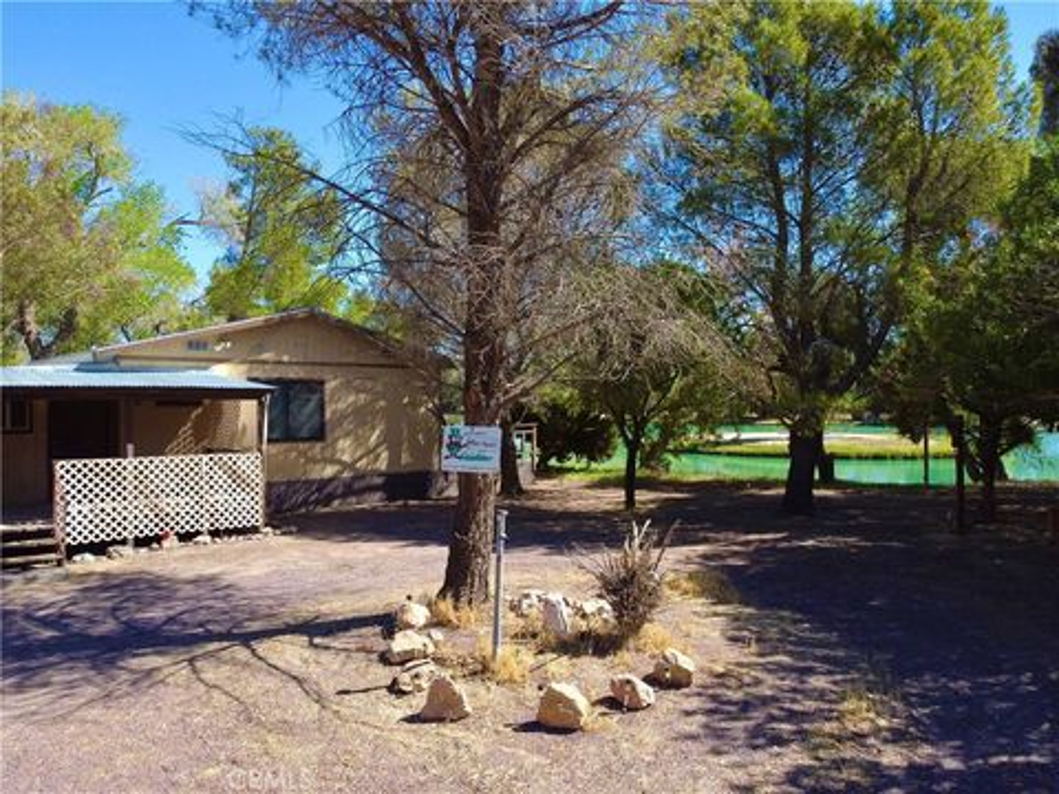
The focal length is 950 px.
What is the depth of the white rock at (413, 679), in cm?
646.5
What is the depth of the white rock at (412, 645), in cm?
699.2
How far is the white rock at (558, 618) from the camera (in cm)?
743.0
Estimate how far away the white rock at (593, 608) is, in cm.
765.6
